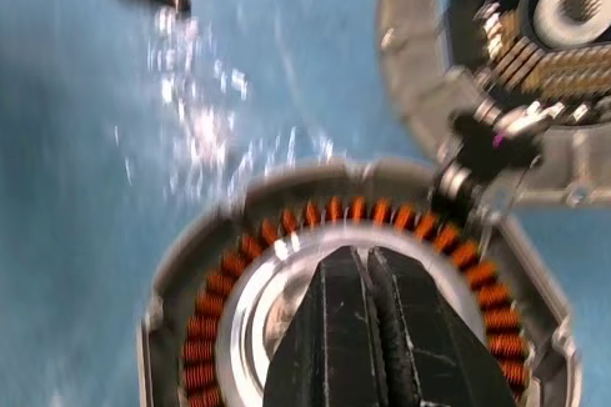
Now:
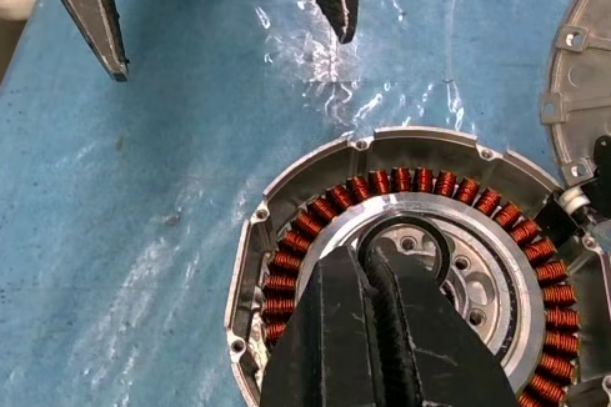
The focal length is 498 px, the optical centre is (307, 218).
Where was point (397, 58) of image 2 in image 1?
[254, 119]
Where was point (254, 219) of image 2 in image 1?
[148, 320]
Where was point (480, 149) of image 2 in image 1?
[352, 167]
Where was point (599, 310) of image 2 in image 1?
[521, 273]
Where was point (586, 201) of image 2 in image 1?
[465, 175]
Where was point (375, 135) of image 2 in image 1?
[247, 190]
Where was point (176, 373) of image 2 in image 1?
out of view
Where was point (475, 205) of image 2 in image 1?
[370, 221]
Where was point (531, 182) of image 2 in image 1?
[411, 179]
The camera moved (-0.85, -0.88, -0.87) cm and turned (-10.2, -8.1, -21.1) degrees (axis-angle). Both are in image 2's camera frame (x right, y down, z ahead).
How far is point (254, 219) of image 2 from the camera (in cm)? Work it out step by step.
Same point in image 1: (148, 320)
Lens distortion: small
With the camera's turn undone = (148, 320) rotated by (10.2, 8.1, 21.1) degrees = (214, 182)
Disparity in x = 214 - 254 = -40 px
Pixels from centre = 214 - 307 = -93 px
Depth = (focal length × move right - pixels from centre × move ahead) / disparity = (498 × (-0.85) - (-93) × (-0.87)) / (-40) = (-423.3 - 80.91) / (-40) = -504.21 / (-40) = 12.6 cm
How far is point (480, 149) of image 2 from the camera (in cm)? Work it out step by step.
Same point in image 1: (352, 167)
Lens distortion: small
With the camera's turn undone = (352, 167) rotated by (10.2, 8.1, 21.1) degrees = (459, 109)
Disparity in y = 109 - 149 = -40 px
Pixels from centre = 109 - 218 = -109 px
Depth = (focal length × move down - pixels from centre × move ahead) / disparity = (498 × (-0.88) - (-109) × (-0.87)) / (-40) = (-438.24 - 94.83) / (-40) = -533.07 / (-40) = 13.3 cm
